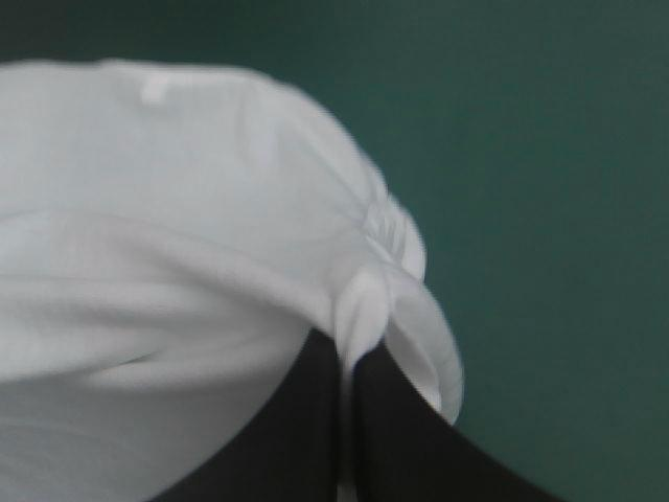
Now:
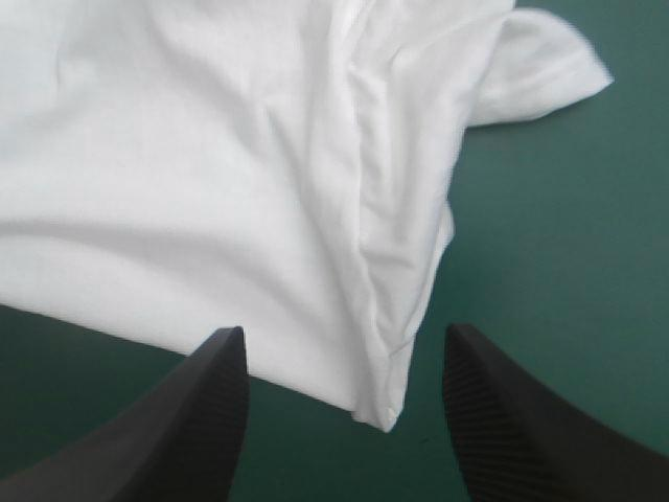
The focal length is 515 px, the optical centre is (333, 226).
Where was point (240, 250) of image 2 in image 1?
out of view
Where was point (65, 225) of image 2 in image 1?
out of view
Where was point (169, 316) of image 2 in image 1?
out of view
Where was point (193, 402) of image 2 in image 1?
on the gripper
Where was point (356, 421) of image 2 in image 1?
out of view
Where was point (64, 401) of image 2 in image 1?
out of view
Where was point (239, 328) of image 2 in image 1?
on the gripper
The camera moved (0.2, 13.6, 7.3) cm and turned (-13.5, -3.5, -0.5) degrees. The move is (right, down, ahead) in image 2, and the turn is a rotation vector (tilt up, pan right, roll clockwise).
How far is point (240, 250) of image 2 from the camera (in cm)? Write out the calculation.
In image 1: out of view, so can't triangulate
Depth by eye: about 26.3 cm
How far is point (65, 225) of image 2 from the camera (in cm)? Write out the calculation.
In image 1: out of view, so can't triangulate
Depth by eye: about 27.6 cm
